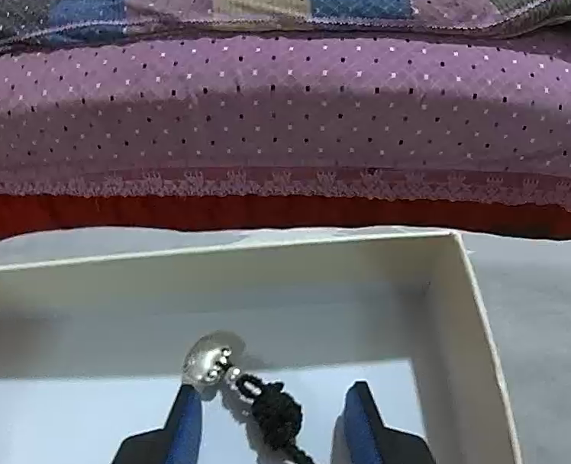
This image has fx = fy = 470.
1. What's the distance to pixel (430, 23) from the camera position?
68.5 cm
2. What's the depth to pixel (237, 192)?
85.5 cm
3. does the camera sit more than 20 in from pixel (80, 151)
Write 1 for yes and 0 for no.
1
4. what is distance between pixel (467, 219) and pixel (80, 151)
74.2 cm
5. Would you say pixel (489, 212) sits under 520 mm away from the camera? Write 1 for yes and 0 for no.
0
